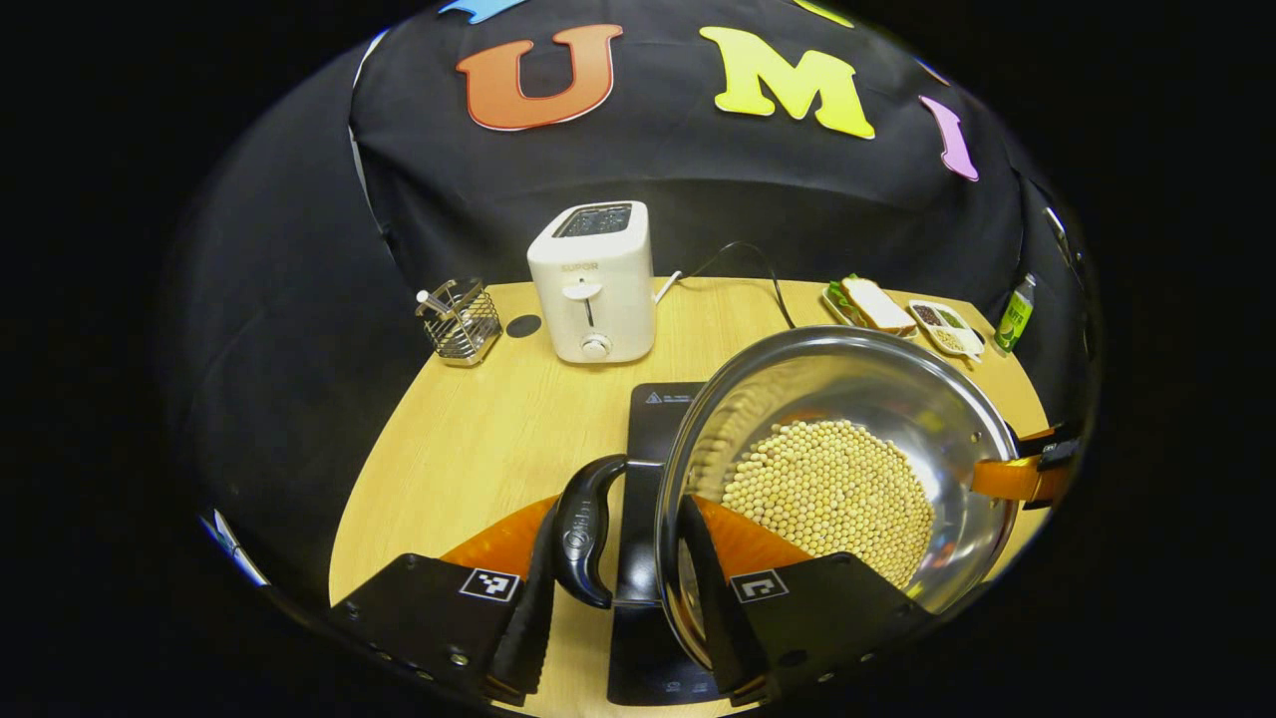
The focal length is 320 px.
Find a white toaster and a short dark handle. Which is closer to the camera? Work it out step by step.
White toaster: pixel (591, 250), depth ≈ 26.2 cm
Short dark handle: pixel (582, 502), depth ≈ 11.2 cm
Depths: 11.2 < 26.2
Closer to the camera: short dark handle
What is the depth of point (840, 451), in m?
0.184
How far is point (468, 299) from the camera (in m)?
0.330
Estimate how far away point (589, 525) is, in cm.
10.4
